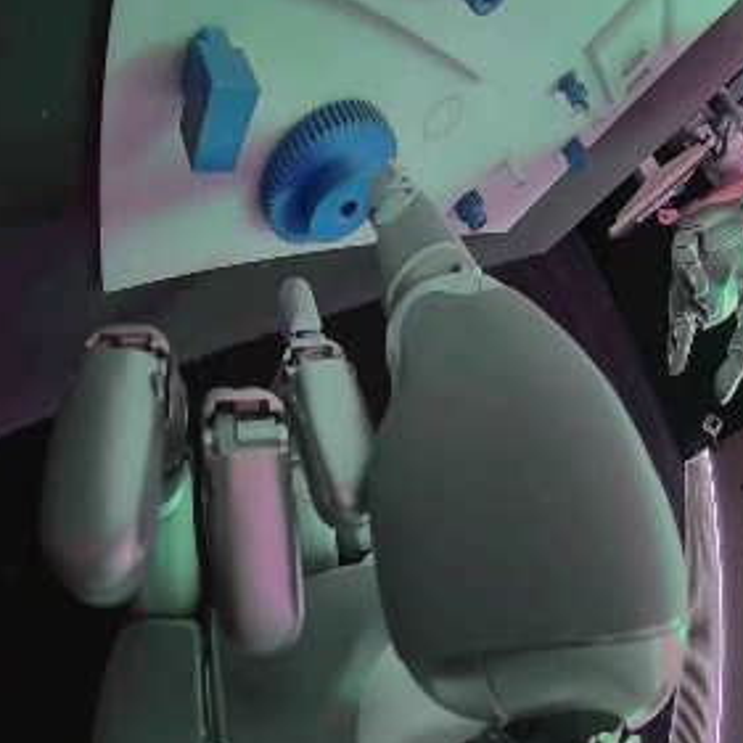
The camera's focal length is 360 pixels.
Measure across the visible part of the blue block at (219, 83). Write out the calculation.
Physical span ≈ 3.2 cm
Opposite edges: (219, 27), (219, 173)
Span in the image = 173 − 27 = 146 px
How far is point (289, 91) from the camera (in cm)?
10.1
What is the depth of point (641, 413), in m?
1.91
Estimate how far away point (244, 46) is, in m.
0.08
